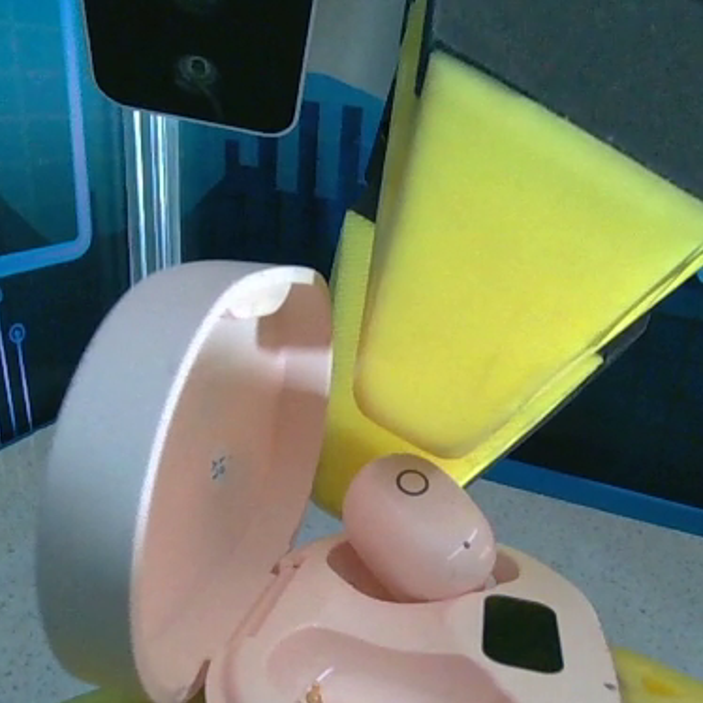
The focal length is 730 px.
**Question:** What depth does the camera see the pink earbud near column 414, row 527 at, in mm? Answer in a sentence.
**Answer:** The distance between the lens and the pink earbud near column 414, row 527 is 84 millimeters.

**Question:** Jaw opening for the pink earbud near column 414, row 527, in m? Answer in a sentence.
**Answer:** A gripper closing on the pink earbud near column 414, row 527 needs an opening of about 0.015 meters.

